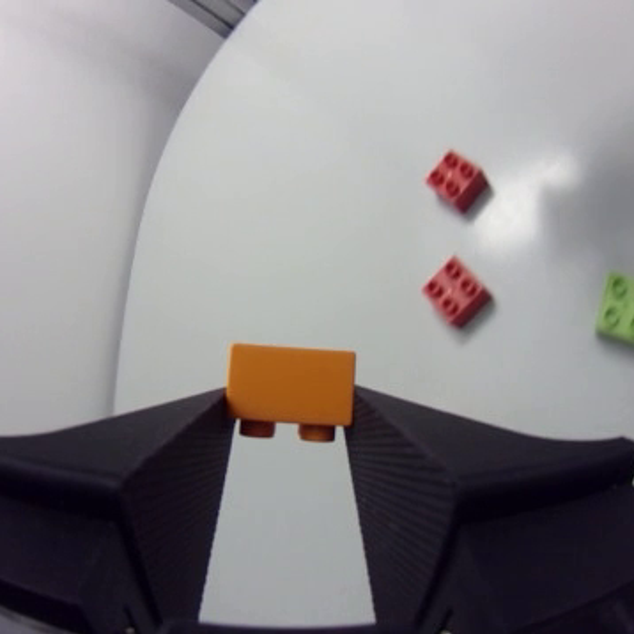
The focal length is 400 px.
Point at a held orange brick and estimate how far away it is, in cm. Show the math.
Location: (291, 383)
Endpoints: (287, 422), (293, 348)
Span in pixels = √((293 - 287)² + (422 - 348)²) = 74 px
Real span ≈ 1.9 cm
Depth = focal length · real span / span in pixels = 400 · 1.9 / 74 = 10.3 cm
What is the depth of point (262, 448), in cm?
32.3
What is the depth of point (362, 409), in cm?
9.0
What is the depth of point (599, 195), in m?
0.19
